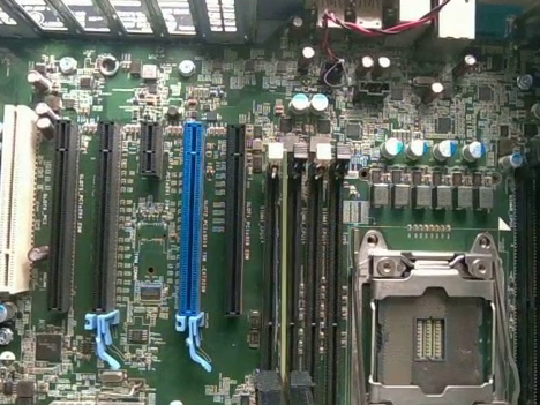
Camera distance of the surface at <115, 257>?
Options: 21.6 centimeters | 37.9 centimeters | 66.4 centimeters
21.6 centimeters
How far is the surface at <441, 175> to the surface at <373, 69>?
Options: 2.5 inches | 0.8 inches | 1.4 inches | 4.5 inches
2.5 inches
